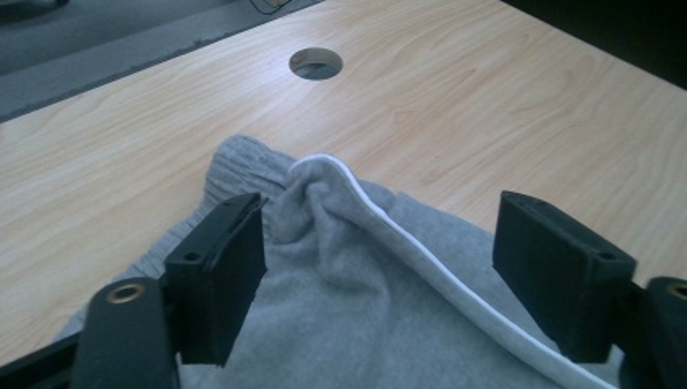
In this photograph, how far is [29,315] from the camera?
187mm

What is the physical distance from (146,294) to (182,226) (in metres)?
0.156

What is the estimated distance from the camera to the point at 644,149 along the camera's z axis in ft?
0.921

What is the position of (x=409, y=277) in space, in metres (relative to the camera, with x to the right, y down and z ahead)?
(0.032, 0.041, 0.172)

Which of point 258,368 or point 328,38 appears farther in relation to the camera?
point 328,38

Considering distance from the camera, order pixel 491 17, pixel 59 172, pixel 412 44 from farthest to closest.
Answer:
pixel 491 17, pixel 412 44, pixel 59 172

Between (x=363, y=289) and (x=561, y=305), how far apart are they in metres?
0.102

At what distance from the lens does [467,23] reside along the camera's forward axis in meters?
0.377

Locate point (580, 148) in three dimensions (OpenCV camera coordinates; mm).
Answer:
(188, -37, 278)

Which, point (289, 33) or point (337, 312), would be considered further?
point (289, 33)

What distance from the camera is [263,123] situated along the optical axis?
276 mm

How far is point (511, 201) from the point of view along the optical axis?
0.301 feet

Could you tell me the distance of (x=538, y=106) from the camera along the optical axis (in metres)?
0.305

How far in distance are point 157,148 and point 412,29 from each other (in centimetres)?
27.0

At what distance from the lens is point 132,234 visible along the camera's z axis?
216 millimetres

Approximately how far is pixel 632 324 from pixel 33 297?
0.853 feet

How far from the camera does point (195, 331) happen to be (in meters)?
0.068
